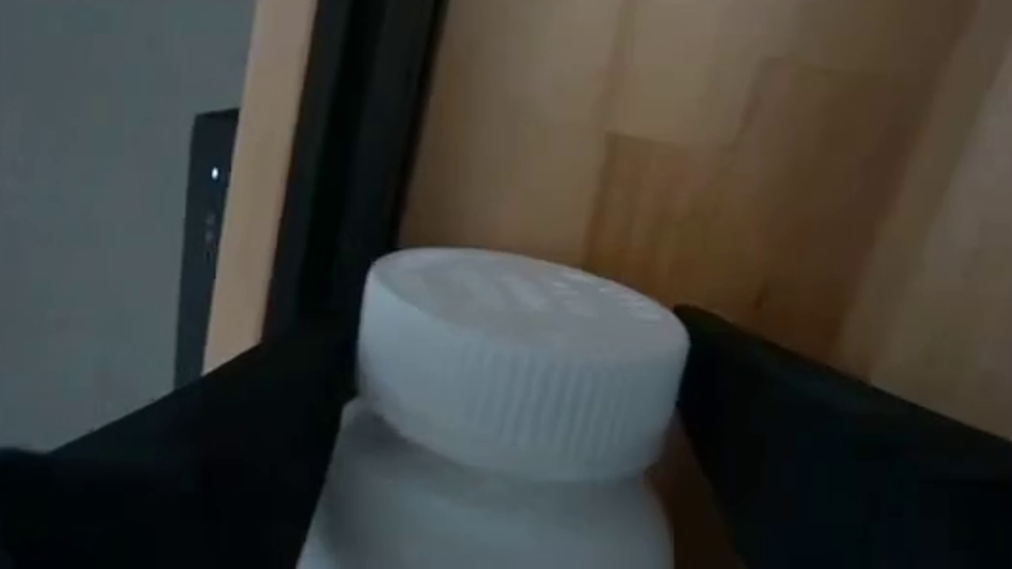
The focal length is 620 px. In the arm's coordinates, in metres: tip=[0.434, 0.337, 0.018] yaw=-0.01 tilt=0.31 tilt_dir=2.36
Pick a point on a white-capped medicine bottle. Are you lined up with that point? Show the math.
White-capped medicine bottle: at (522, 358)
Spot straight below the gripper: (521, 338)
Error right in the image ≈ 0.005 m
Error up in the image ≈ 0.009 m (measured in the arm's xy plane; from this camera angle, the point appears below the landing spot)
Image right, in the arm's axes = (cos(yaw), sin(yaw)) = (cos(-0.01), sin(-0.01)) = (1.000, -0.010)
Image up, in the arm's axes = (-sin(yaw), cos(yaw)) = (0.010, 1.000)
Move = error right × image right + error up × image up = 0.005 × (1.000, -0.010) + 0.009 × (0.010, 1.000) = (0.005, 0.009) m
Goal = tip + move = (0.434, 0.337) + (0.005, 0.009) = (0.439, 0.346) m
Length of the move = √(0.005² + 0.009²) = 0.010 m
Lined up (within 0.02 m)? 0.010 < 0.02, so yes
